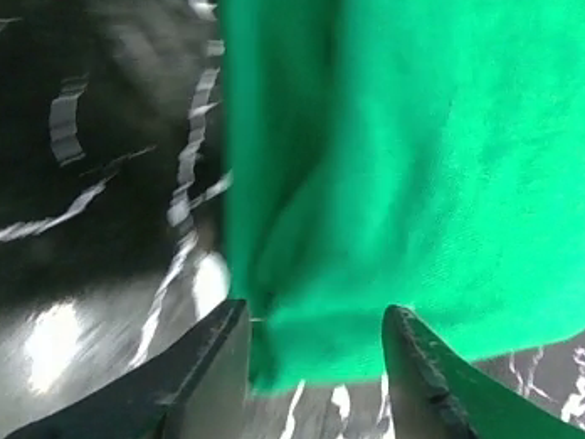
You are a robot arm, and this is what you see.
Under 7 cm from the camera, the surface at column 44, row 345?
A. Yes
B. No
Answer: B
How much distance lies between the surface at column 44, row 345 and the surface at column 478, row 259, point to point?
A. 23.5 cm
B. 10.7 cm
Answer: B
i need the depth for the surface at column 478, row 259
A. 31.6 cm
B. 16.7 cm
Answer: B
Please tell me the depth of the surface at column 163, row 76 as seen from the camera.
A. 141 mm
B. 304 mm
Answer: A
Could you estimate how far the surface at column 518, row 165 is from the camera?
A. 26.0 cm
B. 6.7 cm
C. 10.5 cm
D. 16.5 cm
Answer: D
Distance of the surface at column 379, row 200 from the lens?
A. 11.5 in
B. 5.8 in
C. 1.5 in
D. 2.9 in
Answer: B
